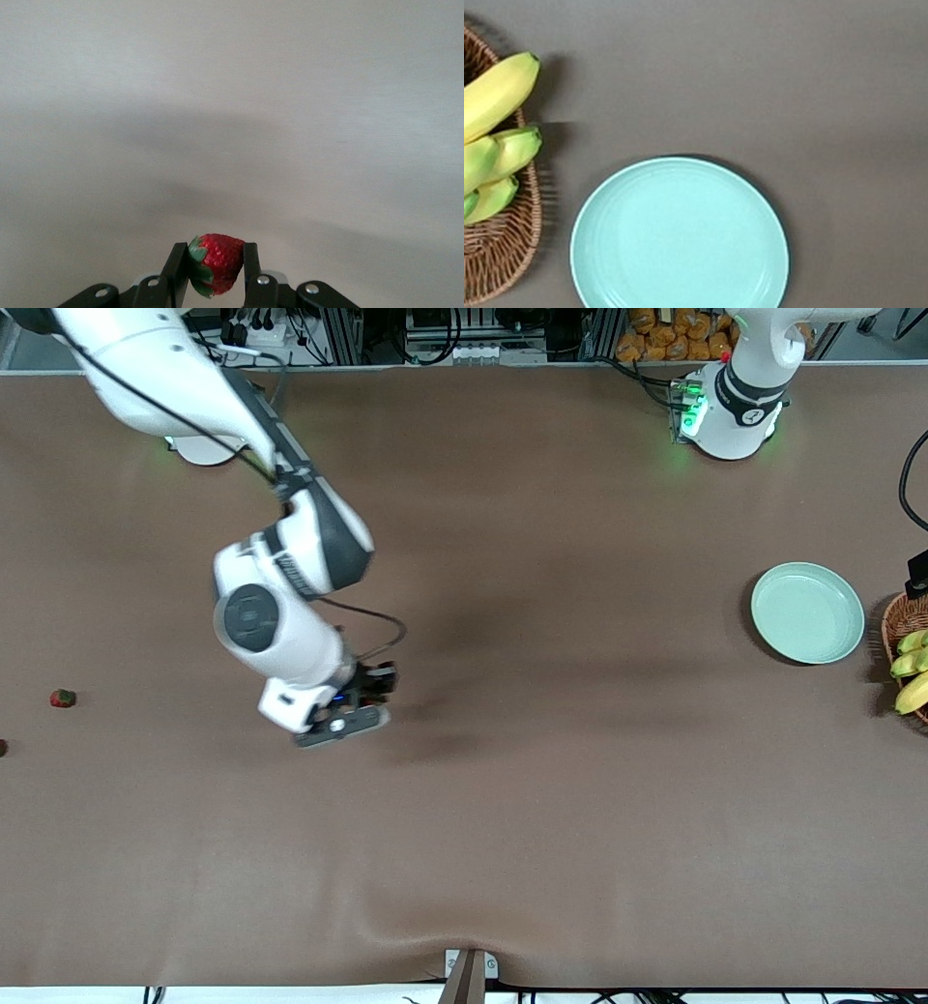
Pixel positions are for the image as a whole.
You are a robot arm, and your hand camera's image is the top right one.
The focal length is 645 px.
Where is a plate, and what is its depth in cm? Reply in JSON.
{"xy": [680, 259], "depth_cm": 60.2}
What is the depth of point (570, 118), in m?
0.582
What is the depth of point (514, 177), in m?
0.557
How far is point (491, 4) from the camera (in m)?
0.563
